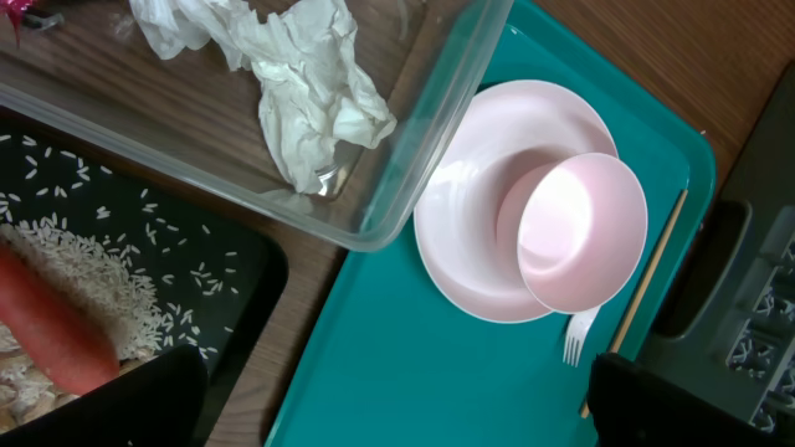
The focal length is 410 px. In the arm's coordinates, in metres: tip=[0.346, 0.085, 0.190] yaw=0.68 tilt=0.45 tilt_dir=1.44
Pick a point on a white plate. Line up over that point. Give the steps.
White plate: pixel (531, 124)
Spot straight below the gripper: (304, 231)
Gap right in the picture ≈ 0.176 m
Gap up in the picture ≈ 0.079 m
Picture right, in the arm's axes = (cos(yaw), sin(yaw)) = (cos(0.68), sin(0.68)) = (0.778, 0.629)
Picture up, in the arm's axes = (-sin(yaw), cos(yaw)) = (-0.629, 0.778)
Move = gap right * picture right + gap up * picture up = 0.176 * (0.778, 0.629) + 0.079 * (-0.629, 0.778) = (0.087, 0.172) m
New position = tip + move = (0.346, 0.085) + (0.087, 0.172) = (0.433, 0.257) m
Length of the move = sqrt(0.087^2 + 0.172^2) = 0.193 m
Lined up before moving (within 0.02 m)? 0.193 >= 0.02, so no
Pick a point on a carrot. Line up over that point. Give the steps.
Carrot: pixel (67, 347)
Spot straight below the gripper: (304, 231)
Gap right in the picture ≈ -0.135 m
Gap up in the picture ≈ -0.057 m
Picture right, in the arm's axes = (cos(yaw), sin(yaw)) = (cos(0.68), sin(0.68)) = (0.778, 0.629)
Picture up, in the arm's axes = (-sin(yaw), cos(yaw)) = (-0.629, 0.778)
Move = gap right * picture right + gap up * picture up = -0.135 * (0.778, 0.629) + (-0.057) * (-0.629, 0.778) = (-0.069, -0.129) m
New position = tip + move = (0.346, 0.085) + (-0.069, -0.129) = (0.277, -0.044) m
Length of the move = sqrt((-0.069)^2 + (-0.129)^2) = 0.146 m
Lined up before moving (within 0.02 m)? 0.146 >= 0.02, so no
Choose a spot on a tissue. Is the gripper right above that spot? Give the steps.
Tissue: pixel (324, 107)
Spot straight below the gripper: (304, 231)
Gap right in the picture ≈ 0.014 m
Gap up in the picture ≈ 0.083 m
Picture right, in the arm's axes = (cos(yaw), sin(yaw)) = (cos(0.68), sin(0.68)) = (0.778, 0.629)
Picture up, in the arm's axes = (-sin(yaw), cos(yaw)) = (-0.629, 0.778)
Move = gap right * picture right + gap up * picture up = 0.014 * (0.778, 0.629) + 0.083 * (-0.629, 0.778) = (-0.041, 0.073) m
New position = tip + move = (0.346, 0.085) + (-0.041, 0.073) = (0.305, 0.158) m
Length of the move = sqrt((-0.041)^2 + 0.073^2) = 0.084 m
Lined up (within 0.02 m)? 0.084 >= 0.02, so no
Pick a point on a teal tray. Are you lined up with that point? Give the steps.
Teal tray: pixel (417, 376)
Spot straight below the gripper: (304, 231)
Gap right in the picture ≈ 0.088 m
Gap up in the picture ≈ -0.124 m
Picture right, in the arm's axes = (cos(yaw), sin(yaw)) = (cos(0.68), sin(0.68)) = (0.778, 0.629)
Picture up, in the arm's axes = (-sin(yaw), cos(yaw)) = (-0.629, 0.778)
Move = gap right * picture right + gap up * picture up = 0.088 * (0.778, 0.629) + (-0.124) * (-0.629, 0.778) = (0.146, -0.041) m
New position = tip + move = (0.346, 0.085) + (0.146, -0.041) = (0.492, 0.044) m
Length of the move = sqrt(0.146^2 + (-0.041)^2) = 0.152 m
Lined up (within 0.02 m)? 0.152 >= 0.02, so no
